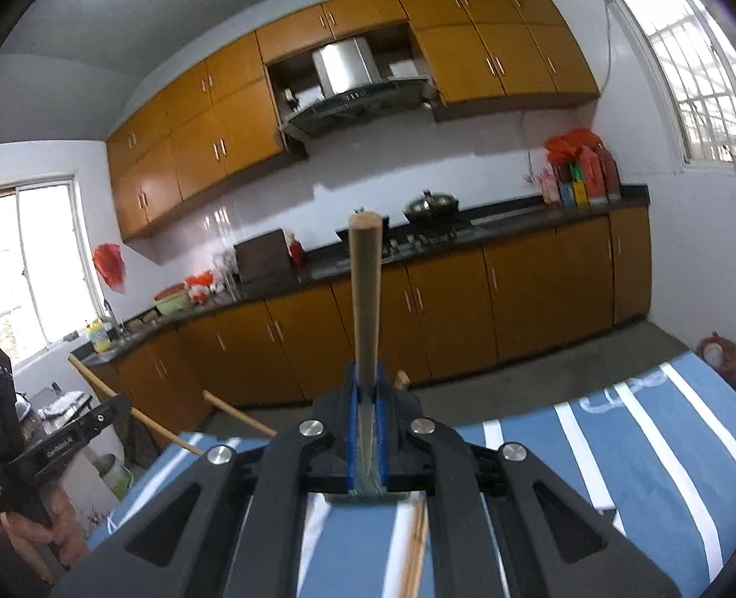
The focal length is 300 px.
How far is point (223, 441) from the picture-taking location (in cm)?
57.0

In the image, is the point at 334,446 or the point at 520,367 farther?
the point at 520,367

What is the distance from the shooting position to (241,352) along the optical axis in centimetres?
167.7

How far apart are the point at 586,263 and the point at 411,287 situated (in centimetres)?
99.2

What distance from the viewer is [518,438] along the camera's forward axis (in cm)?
39.2

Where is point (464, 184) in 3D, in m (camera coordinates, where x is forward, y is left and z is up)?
(1.776, -0.634, 0.752)

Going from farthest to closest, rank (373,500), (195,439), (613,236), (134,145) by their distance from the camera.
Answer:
(134,145)
(613,236)
(195,439)
(373,500)

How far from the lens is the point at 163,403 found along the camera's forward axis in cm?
141.7

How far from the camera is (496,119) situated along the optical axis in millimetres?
1605

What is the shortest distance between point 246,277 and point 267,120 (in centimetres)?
113.9

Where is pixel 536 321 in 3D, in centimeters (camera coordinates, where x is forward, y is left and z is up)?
(142.0, -91.3, -12.3)

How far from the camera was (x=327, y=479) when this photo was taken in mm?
64

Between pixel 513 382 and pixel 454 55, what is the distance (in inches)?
73.16

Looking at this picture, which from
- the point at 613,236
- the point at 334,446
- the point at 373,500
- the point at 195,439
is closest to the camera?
the point at 334,446

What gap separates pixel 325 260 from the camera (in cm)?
187.2

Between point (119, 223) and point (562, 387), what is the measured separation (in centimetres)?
327.3

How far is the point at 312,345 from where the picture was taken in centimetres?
159.9

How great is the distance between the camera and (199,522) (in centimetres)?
4.1

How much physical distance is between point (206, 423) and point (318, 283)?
133.4cm

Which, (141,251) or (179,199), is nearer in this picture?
(179,199)

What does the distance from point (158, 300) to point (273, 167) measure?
54.40 inches

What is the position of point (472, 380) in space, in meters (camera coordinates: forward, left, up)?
(1.553, -0.588, -0.460)

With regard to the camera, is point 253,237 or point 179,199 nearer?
point 179,199
